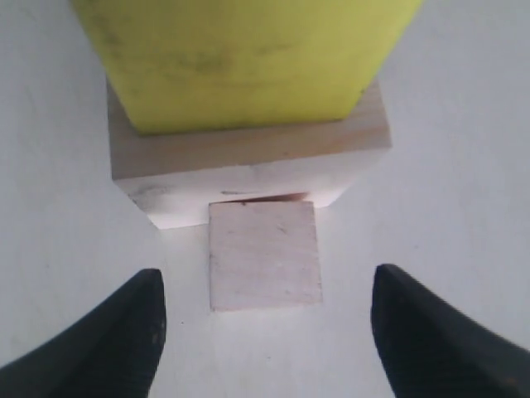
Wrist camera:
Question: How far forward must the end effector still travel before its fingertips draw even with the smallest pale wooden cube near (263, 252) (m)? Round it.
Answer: 0.03

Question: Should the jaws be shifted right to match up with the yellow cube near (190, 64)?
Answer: no

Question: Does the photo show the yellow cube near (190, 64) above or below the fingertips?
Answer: above

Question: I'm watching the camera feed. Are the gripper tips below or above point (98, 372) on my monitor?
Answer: above

